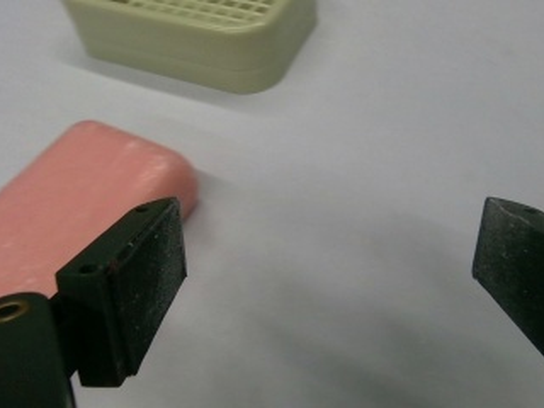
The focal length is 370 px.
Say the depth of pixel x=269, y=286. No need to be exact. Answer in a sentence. Looking through the camera, pixel x=269, y=286 is about 5 in away.
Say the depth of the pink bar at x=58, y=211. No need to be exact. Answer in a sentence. Looking through the camera, the pink bar at x=58, y=211 is about 5 in away.
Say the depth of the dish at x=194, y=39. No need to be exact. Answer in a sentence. Looking through the camera, the dish at x=194, y=39 is about 7 in away.
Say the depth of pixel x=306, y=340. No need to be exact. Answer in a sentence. Looking through the camera, pixel x=306, y=340 is about 5 in away.
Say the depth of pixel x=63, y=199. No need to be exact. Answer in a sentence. Looking through the camera, pixel x=63, y=199 is about 5 in away.
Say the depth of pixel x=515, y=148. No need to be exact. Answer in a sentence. Looking through the camera, pixel x=515, y=148 is about 6 in away.
